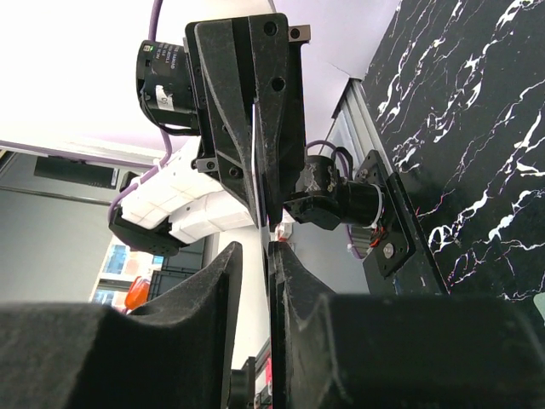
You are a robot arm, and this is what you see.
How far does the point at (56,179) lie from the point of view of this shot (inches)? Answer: 35.3
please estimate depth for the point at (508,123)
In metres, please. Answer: 0.296
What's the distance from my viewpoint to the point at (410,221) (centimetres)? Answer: 41.5
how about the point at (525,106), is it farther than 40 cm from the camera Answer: Nope.
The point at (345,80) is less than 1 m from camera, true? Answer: Yep.
